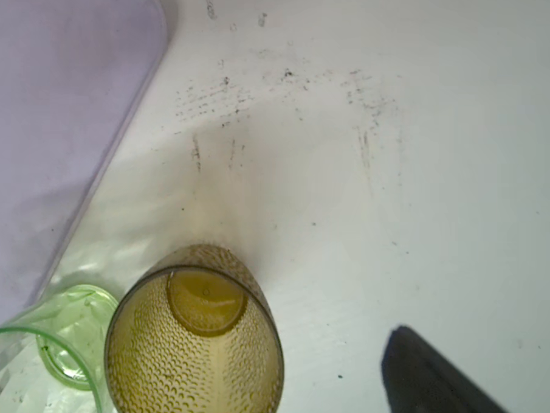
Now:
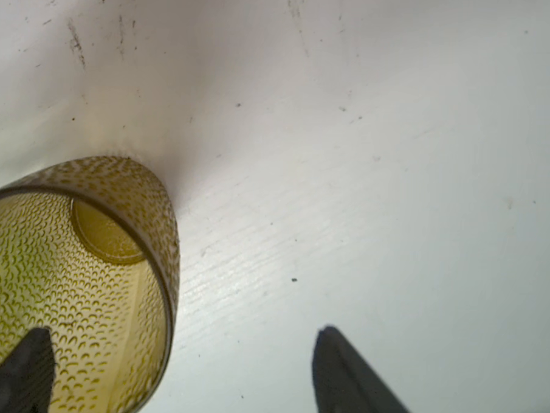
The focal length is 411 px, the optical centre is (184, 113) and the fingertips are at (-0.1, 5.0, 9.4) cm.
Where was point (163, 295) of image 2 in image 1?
[280, 364]
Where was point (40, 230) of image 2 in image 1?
[152, 294]
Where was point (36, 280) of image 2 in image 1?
[146, 335]
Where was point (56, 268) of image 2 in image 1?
[156, 328]
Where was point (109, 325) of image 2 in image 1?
[199, 384]
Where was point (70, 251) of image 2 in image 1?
[164, 316]
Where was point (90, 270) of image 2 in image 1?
[177, 335]
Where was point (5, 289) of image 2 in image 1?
[132, 337]
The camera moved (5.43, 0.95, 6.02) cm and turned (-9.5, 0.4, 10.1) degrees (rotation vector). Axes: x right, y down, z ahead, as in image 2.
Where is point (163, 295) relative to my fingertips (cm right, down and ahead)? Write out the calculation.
In image 1: (280, 364)
Lens distortion: small
With the camera's turn undone = (280, 364) rotated by (9.5, -0.4, -10.1) degrees = (303, 260)
Disparity in x = 303 − 163 = 140 px
Pixels from centre = 303 − 184 = 119 px
Depth = (focal length × move right − pixels from centre × move ahead) / disparity = (411 × 5.43 − 119 × 6.02) / 140 = (2231.73 − 716.38) / 140 = 1515.35 / 140 = 10.8 cm
Right of the camera ≈ -0.5 cm
Down from the camera ≈ 4.5 cm
Offset = (right, down, depth) − fingertips = (-0.5, 4.5, 10.8) − (-0.1, 5.0, 9.4) = (-0.4, -0.5, 1.4) cm
If I closed now, would that point be between the fingertips? maybe
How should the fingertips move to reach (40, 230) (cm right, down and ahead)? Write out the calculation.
In image 1: (152, 294)
Lens distortion: small
With the camera's turn undone = (152, 294) rotated by (9.5, -0.4, -10.1) degrees = (176, 221)
Disparity in x = 176 − 40 = 136 px
Pixels from centre = 176 − 184 = -8 px
Depth = (focal length × move right − pixels from centre × move ahead) / disparity = (411 × 5.43 − (-8) × 6.02) / 136 = (2231.73 − (-48.16)) / 136 = 2279.89 / 136 = 16.8 cm
Right of the camera ≈ -5.9 cm
Down from the camera ≈ 4.5 cm
Offset = (right, down, depth) − fingertips = (-5.9, 4.5, 16.8) − (-0.1, 5.0, 9.4) = (-5.8, -0.5, 7.4) cm
If I closed now, would that point be between the fingertips? no
